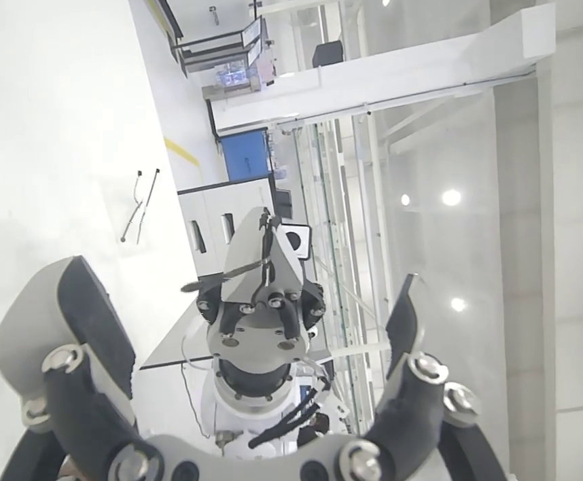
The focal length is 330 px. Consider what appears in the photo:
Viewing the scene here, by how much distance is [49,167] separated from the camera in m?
0.241

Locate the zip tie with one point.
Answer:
(227, 276)

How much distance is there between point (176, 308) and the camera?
0.464 m

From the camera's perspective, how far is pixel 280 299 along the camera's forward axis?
7.09 inches

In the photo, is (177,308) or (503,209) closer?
(177,308)

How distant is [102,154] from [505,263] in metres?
4.023

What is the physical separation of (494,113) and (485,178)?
627 millimetres

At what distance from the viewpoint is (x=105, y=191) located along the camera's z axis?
32.4 centimetres

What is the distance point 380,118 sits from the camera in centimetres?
474.3

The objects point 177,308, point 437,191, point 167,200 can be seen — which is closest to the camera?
point 177,308

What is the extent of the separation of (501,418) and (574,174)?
9.043 feet

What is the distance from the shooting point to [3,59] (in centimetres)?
21.3

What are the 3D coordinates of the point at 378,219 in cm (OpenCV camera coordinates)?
(126.1, -29.3, 476.7)

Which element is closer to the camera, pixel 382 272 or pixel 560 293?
pixel 560 293

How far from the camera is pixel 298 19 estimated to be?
4600 millimetres

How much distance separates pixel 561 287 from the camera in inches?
109.84

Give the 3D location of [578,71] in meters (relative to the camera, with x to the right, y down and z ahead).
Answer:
(2.169, -1.287, 2.675)

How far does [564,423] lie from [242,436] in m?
3.892
